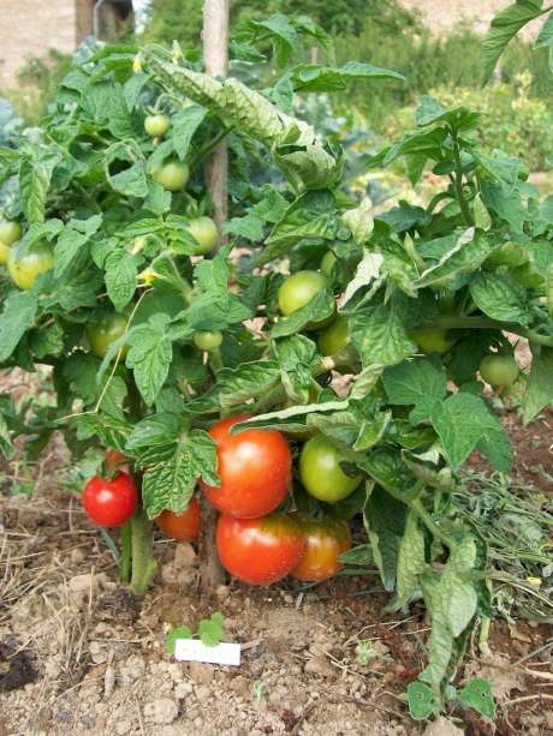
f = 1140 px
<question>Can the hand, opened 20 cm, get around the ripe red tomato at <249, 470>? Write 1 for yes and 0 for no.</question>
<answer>1</answer>
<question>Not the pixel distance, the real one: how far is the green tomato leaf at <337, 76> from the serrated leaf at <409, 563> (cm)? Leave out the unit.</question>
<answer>36</answer>
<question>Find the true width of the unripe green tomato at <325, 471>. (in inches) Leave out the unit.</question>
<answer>2</answer>
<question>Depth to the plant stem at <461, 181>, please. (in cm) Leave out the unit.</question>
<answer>83</answer>
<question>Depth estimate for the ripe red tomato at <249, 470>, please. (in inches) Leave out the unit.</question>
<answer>33</answer>
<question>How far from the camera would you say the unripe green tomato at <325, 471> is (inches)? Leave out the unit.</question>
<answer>33</answer>
